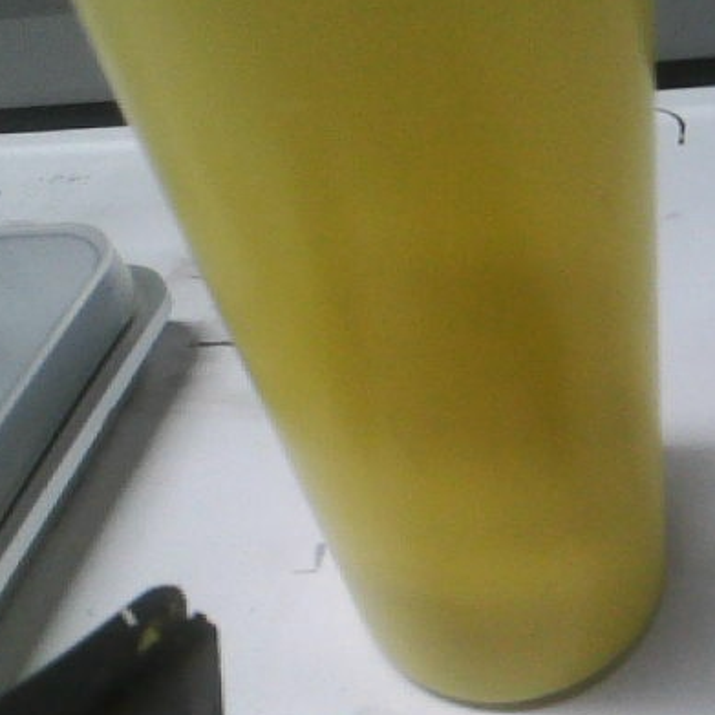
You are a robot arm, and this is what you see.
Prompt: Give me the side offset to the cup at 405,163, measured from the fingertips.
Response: left 0.4 inches

